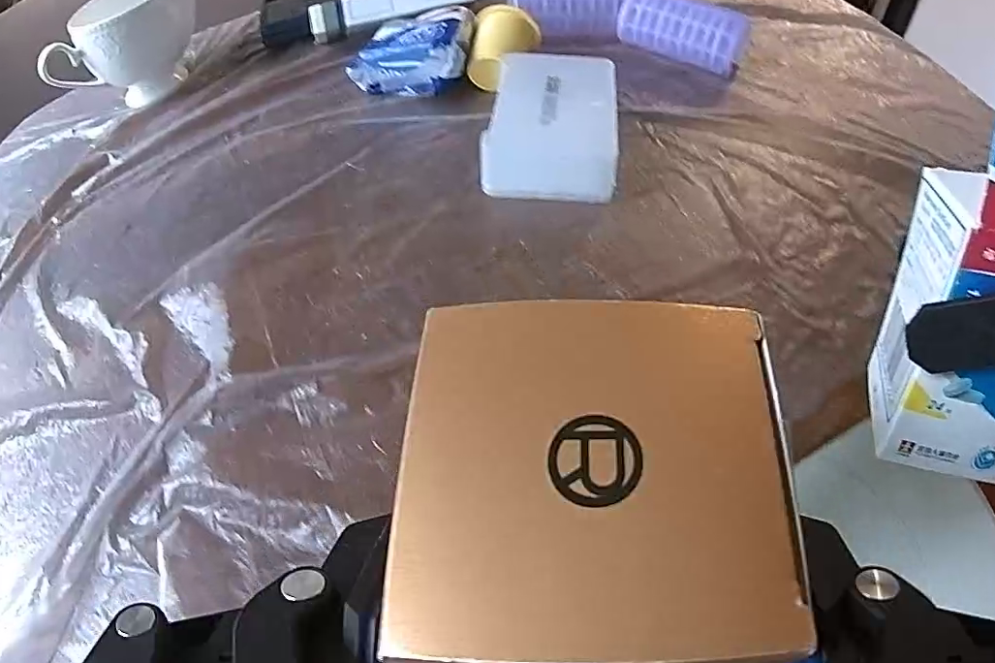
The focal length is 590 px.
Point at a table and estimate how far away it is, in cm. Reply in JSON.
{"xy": [204, 299], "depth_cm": 19.1}
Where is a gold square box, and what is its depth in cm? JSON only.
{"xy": [597, 483], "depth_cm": 7.0}
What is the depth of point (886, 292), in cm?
22.8
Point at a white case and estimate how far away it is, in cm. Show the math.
Position in the image: (553, 139)
Opposite edges: (488, 123), (619, 131)
Apparent span = sqrt((619 - 488)^2 + (131 - 123)^2) = 131 px
Real span ≈ 5.2 cm
Depth = focal length * real span / apparent span = 590 * 5.2 / 131 = 23.4 cm
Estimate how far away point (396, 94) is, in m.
0.273
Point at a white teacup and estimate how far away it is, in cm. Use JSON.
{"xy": [137, 27], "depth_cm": 21.4}
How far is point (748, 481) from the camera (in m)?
0.069
